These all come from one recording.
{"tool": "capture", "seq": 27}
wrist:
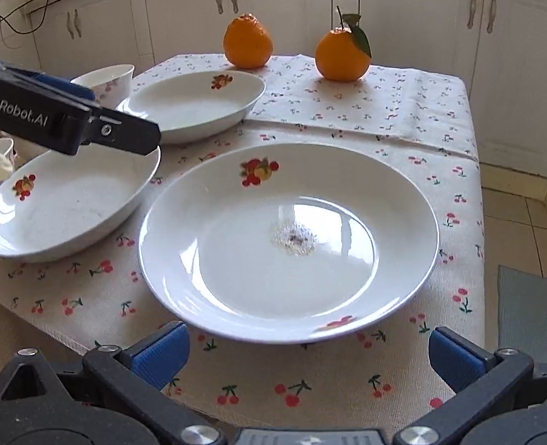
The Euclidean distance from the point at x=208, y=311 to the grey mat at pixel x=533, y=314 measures 35.8 inches.
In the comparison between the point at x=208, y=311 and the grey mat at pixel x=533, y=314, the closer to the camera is the point at x=208, y=311.
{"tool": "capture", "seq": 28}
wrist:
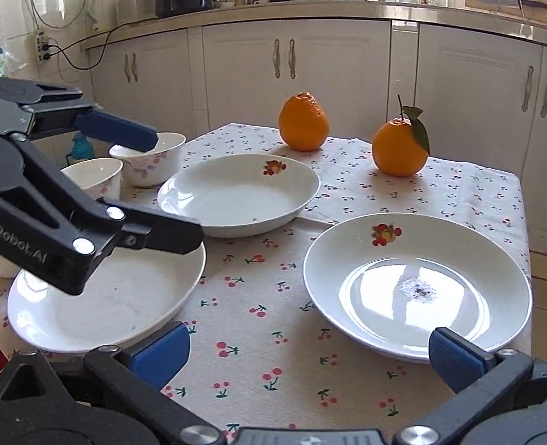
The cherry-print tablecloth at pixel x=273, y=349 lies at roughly 9.9 inches from the camera.
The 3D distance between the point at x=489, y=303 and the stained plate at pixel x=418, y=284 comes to 2.5 inches.
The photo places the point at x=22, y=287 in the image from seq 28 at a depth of 10.8 inches.
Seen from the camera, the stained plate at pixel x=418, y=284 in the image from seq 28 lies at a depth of 11.6 inches.
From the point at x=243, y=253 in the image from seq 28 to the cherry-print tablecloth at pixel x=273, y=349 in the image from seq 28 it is 4.8 inches.
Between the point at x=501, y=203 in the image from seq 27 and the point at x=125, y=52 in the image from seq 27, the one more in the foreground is the point at x=501, y=203 in the image from seq 27.
